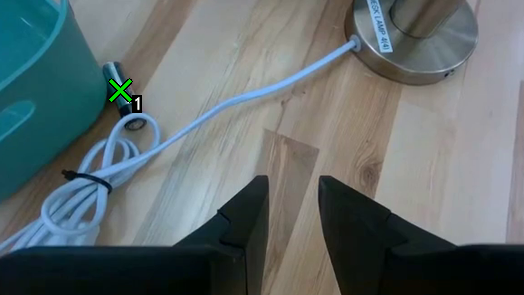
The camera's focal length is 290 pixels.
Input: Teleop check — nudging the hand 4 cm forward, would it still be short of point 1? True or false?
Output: True
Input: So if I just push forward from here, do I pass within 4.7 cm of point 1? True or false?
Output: False
